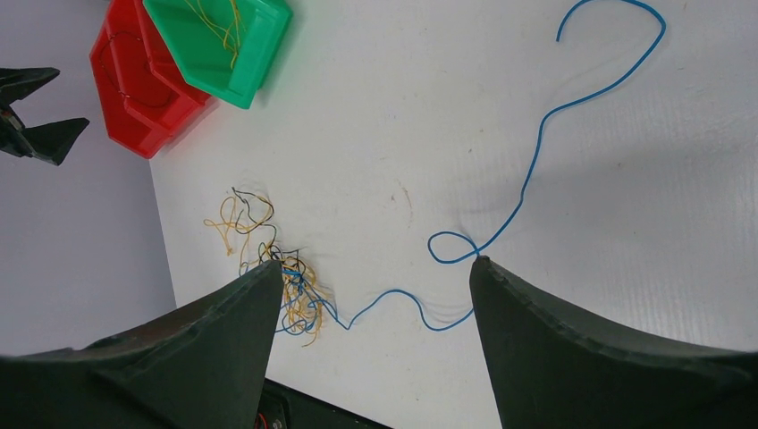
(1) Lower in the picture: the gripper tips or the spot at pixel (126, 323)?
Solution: the spot at pixel (126, 323)
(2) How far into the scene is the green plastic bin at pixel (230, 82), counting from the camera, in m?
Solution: 0.416
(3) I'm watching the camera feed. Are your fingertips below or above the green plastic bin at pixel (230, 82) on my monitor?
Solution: below
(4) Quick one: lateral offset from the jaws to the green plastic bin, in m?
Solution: 0.161 to the left
